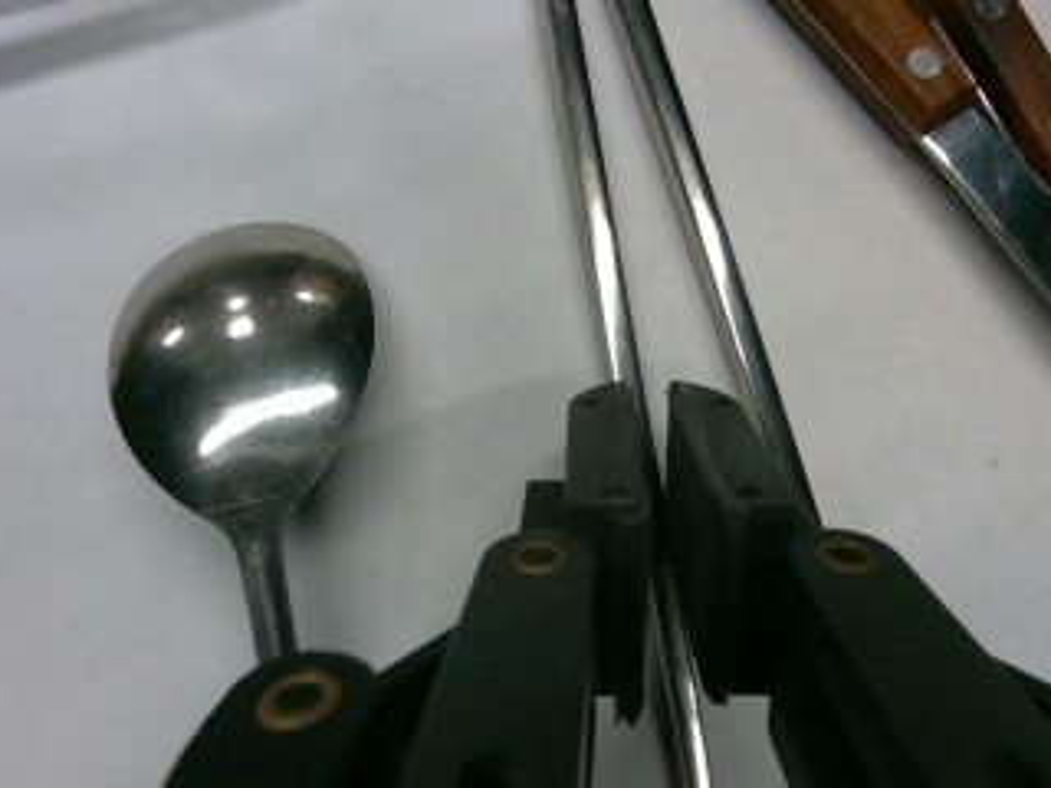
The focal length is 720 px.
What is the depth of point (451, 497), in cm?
10.9
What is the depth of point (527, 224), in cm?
12.1
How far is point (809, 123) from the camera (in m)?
0.130
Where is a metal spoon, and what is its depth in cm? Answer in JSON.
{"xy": [241, 359], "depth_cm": 9.8}
